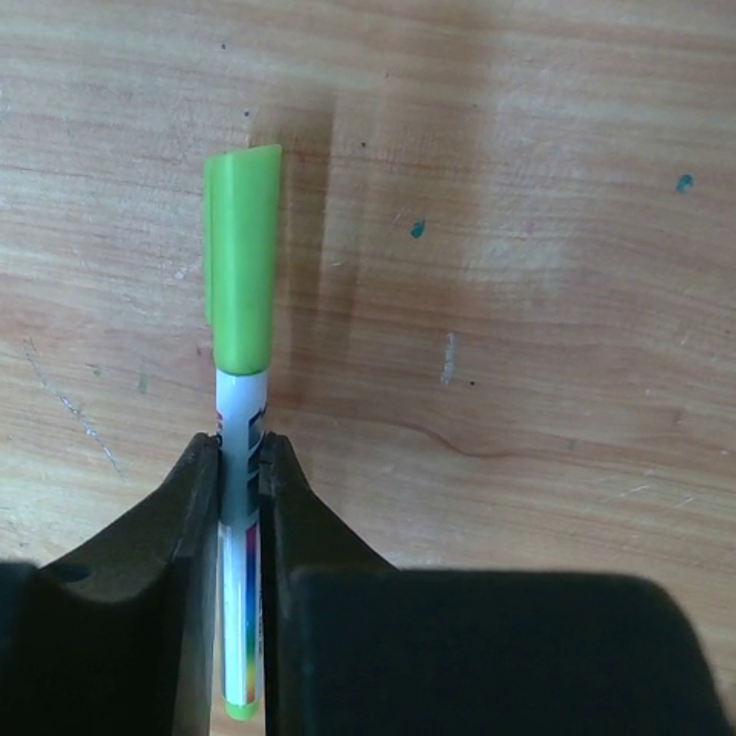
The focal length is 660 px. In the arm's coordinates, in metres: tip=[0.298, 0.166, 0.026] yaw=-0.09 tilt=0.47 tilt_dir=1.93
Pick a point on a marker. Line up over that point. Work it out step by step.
Marker: pixel (243, 172)
Spot straight below the gripper: (254, 431)
Offset right in the picture ≈ 0.004 m
Offset up in the picture ≈ 0.064 m
Picture right, in the arm's axes = (cos(yaw), sin(yaw)) = (cos(-0.09), sin(-0.09)) = (0.996, -0.090)
Picture up, in the arm's axes = (-sin(yaw), cos(yaw)) = (0.090, 0.996)
Move = offset right × picture right + offset up × picture up = 0.004 × (0.996, -0.090) + 0.064 × (0.090, 0.996) = (0.010, 0.063) m
New position = tip + move = (0.298, 0.166) + (0.010, 0.063) = (0.308, 0.229) m
Distance to move = √(0.010² + 0.063²) = 0.064 m
Lined up to begin with (within 0.02 m)? 0.064 ≥ 0.02, so no
